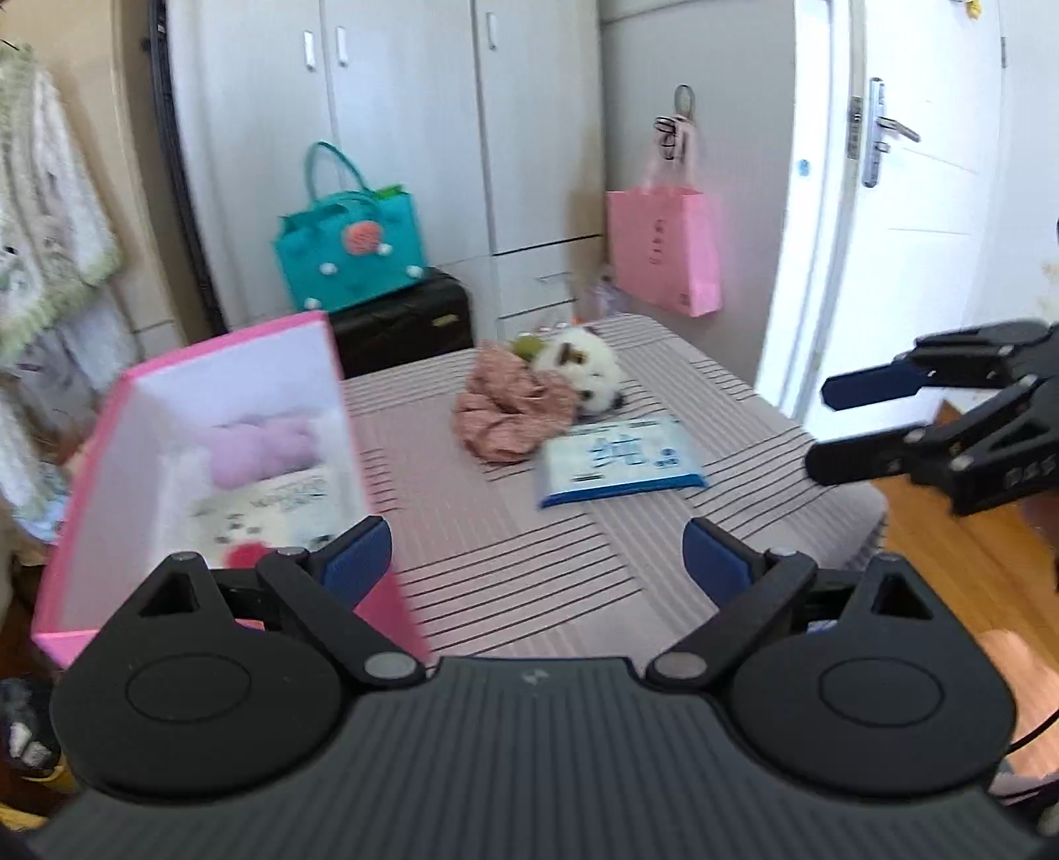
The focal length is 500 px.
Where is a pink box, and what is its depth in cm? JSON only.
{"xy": [134, 491], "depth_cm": 29.9}
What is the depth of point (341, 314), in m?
0.970
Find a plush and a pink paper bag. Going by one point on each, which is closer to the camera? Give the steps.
Plush: at (575, 353), depth ≈ 40.1 cm
Pink paper bag: at (663, 243), depth ≈ 101.0 cm
Depths: 40.1 < 101.0
Closer to the camera: plush
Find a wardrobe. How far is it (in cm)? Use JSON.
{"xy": [468, 102], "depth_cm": 101.0}
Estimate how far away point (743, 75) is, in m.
0.711
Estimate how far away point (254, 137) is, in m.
0.833
